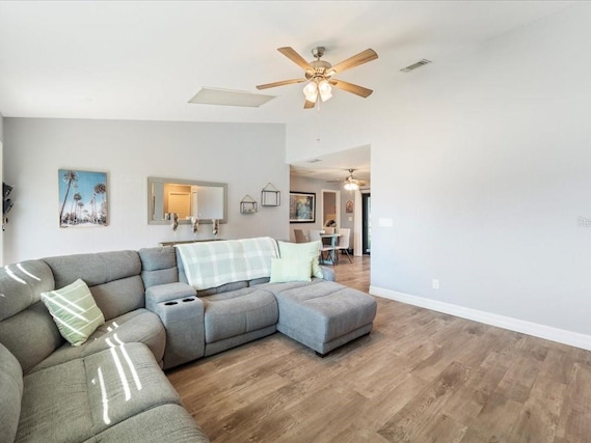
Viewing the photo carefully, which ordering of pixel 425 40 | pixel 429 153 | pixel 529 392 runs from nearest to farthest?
pixel 529 392 < pixel 425 40 < pixel 429 153

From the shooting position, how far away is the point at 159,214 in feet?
15.5

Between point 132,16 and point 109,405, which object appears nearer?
point 109,405

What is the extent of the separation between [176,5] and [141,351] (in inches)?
90.4

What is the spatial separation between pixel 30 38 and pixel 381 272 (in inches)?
172

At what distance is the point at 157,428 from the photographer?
1115 millimetres

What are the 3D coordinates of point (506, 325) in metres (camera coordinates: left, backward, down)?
(-2.23, -3.09, 1.10)

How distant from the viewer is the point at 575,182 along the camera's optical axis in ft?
8.73

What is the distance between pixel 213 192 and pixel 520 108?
4393 millimetres

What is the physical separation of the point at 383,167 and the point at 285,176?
233cm

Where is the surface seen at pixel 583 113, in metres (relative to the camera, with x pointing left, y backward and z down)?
(-2.58, -2.61, -0.97)

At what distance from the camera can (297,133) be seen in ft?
18.5

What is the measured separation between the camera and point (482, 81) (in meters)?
3.21

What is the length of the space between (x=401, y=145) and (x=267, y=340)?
2.99 meters

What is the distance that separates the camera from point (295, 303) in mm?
2705

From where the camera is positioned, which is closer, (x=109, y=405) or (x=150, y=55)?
(x=109, y=405)

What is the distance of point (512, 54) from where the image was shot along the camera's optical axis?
9.82 feet

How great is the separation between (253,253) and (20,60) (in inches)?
106

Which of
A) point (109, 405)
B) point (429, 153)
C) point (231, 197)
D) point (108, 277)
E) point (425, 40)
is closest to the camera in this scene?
point (109, 405)

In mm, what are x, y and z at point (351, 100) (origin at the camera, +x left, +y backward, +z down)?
(-863, -4490, -1865)

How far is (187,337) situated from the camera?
91.2 inches

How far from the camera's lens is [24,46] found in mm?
2266

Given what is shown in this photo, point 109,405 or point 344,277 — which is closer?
point 109,405
